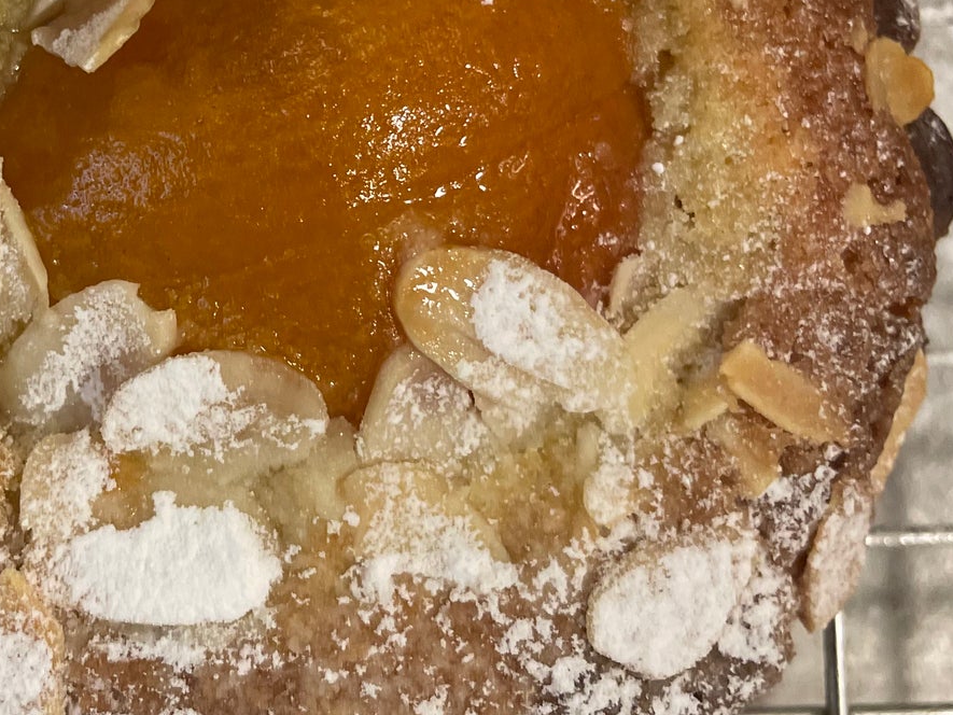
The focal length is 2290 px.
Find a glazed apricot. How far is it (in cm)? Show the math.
Location: (326, 135)
Edge pixels: (9, 171), (638, 103)
Size in pixels = √((638 - 9)² + (171 - 103)²) = 633 px
Actual size ≈ 3.9 cm
Depth = focal length · actual size / size in pixels = 2290 · 3.9 / 633 = 14.1 cm
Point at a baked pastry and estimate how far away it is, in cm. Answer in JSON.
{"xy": [277, 226], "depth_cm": 13.9}
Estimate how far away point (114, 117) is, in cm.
14.1
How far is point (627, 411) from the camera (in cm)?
14.4
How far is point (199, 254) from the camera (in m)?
0.140
